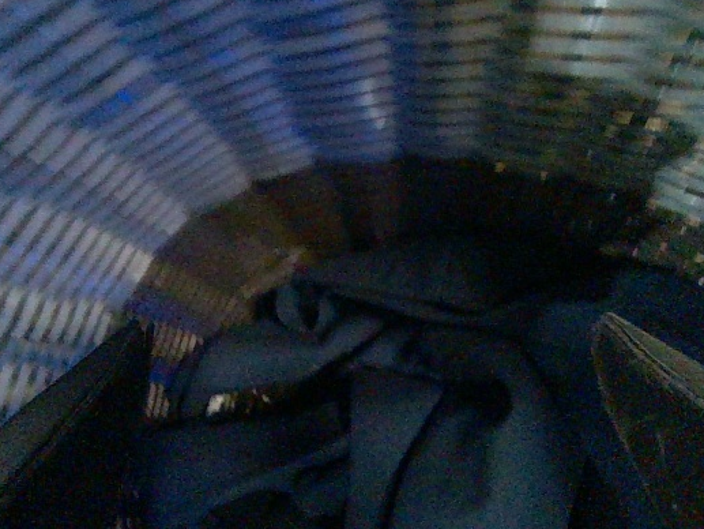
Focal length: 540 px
### gripper to the clothes @ column 394, row 421: go left or go right?
Right.

### What's the lateral misalignment of the woven basket @ column 150, row 79 relative to the jaws?
6 cm left.

### If we only count the gripper's forward direction, how far is the woven basket @ column 150, row 79 from the fingertips?
Around 10 cm.

### To aim the TCP right at the clothes @ column 394, row 421, is that up or down in the image?
Down.

### Quick check: fingertips to the clothes @ column 394, row 421, along the approach axis, how far?
Around 8 cm.

